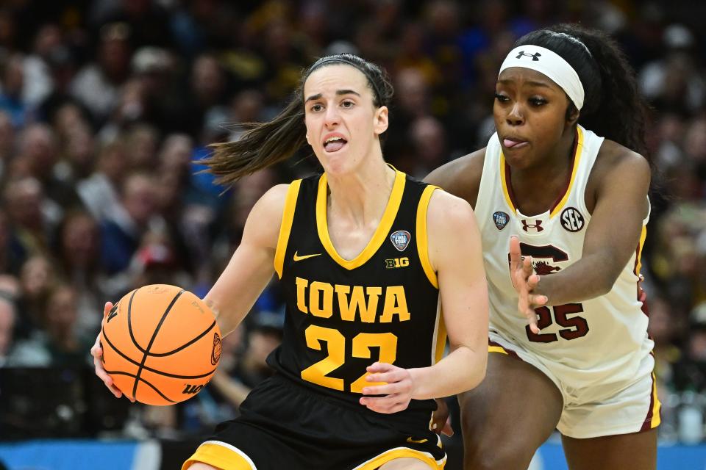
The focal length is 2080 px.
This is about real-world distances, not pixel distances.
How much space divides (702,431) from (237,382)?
2955 mm

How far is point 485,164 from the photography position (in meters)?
8.33

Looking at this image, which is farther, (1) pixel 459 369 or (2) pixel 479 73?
(2) pixel 479 73

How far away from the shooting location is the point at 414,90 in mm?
19766

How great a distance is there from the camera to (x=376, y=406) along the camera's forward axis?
643cm

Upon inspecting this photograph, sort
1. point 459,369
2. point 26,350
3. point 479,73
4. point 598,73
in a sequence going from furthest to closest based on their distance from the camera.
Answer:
1. point 479,73
2. point 26,350
3. point 598,73
4. point 459,369

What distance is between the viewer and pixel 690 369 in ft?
45.4

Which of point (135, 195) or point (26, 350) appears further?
point (135, 195)

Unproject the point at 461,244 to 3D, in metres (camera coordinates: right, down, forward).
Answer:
(0.37, 0.03, 7.11)

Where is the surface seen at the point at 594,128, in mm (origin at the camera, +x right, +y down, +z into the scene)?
(1007, -443, 8656)

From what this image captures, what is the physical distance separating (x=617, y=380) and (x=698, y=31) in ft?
53.4

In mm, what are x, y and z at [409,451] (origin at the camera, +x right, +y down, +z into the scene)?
(192, 729, 6988)

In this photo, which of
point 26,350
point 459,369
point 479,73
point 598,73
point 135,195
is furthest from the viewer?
point 479,73

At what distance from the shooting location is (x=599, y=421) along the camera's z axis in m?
8.43

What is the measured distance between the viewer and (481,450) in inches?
303

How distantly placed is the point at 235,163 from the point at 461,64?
1373 cm

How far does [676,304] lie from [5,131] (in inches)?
224

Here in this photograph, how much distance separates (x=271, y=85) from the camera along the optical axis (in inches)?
789

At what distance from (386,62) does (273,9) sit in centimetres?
161

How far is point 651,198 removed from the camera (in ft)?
30.2

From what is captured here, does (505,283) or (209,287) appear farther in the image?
(209,287)

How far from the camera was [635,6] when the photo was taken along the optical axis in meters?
24.5

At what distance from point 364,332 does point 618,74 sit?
1948mm
